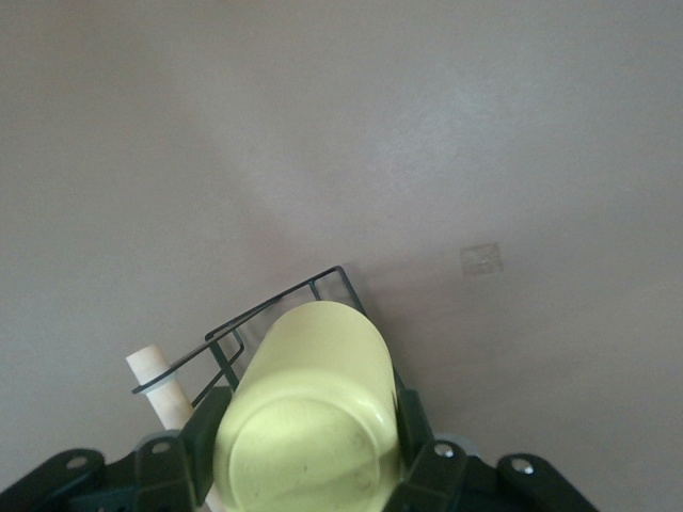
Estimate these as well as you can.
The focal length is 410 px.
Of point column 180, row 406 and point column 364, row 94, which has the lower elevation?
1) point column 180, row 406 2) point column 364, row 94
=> 2
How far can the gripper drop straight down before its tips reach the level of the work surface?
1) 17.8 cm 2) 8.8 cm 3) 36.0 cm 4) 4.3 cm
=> 1
